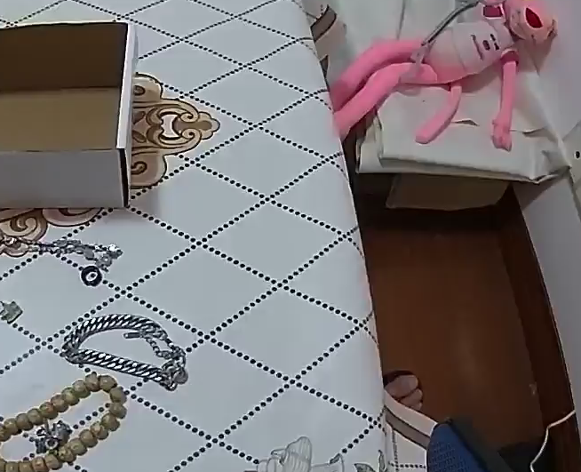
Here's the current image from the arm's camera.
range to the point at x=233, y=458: 319 millimetres
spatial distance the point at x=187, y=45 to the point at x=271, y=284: 233 millimetres
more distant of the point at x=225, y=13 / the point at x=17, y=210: The point at x=225, y=13
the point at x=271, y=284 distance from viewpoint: 378 millimetres
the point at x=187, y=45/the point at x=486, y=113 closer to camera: The point at x=187, y=45
